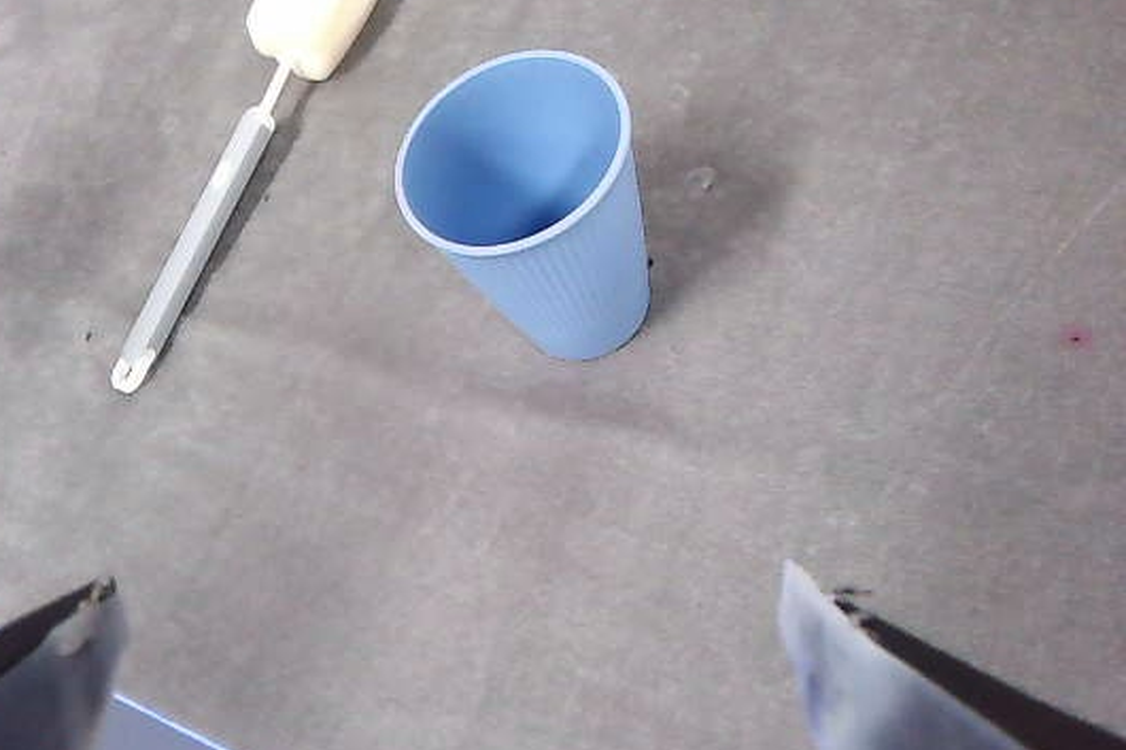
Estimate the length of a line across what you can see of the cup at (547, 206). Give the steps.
Physical span: about 7.9 cm
Endpoints: (411, 226), (640, 193)
Span in pixels = sqrt((640 - 411)^2 + (226 - 193)^2) = 231 px
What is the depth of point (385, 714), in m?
0.374
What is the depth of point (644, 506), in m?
0.370
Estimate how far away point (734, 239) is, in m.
0.402
